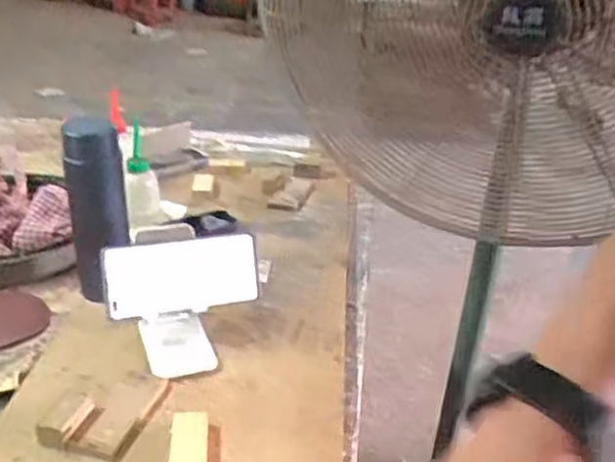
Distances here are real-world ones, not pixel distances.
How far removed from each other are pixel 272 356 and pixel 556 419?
467 mm

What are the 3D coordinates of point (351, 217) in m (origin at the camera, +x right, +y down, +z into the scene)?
(0.070, -0.021, 1.087)

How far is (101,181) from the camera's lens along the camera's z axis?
30.08 inches

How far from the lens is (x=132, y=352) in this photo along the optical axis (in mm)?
732

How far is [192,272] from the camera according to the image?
73.2 cm

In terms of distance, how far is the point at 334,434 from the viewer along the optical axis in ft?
2.163

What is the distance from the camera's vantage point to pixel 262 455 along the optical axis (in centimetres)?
61.0

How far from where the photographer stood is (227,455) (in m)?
0.598

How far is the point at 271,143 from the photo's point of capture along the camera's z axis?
1395 mm

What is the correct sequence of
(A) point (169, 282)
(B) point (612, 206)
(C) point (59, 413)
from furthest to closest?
(B) point (612, 206)
(A) point (169, 282)
(C) point (59, 413)

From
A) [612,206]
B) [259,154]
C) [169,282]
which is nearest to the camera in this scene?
[169,282]

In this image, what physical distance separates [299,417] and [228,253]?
194mm

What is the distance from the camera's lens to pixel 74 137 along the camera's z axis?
725 mm

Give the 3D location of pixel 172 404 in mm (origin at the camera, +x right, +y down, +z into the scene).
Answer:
(-128, 165, 646)

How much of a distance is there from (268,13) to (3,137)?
0.824 metres

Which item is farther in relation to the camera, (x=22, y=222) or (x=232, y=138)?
(x=232, y=138)

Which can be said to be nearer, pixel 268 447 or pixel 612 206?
pixel 268 447

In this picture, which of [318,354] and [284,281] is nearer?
[318,354]

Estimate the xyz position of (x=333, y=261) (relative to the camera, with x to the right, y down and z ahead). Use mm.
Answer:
(36, 42, 929)

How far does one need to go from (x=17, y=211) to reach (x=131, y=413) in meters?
0.393

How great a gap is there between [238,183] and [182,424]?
1.949ft

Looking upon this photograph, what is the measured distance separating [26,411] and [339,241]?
1.658ft

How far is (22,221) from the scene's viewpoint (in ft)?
2.878
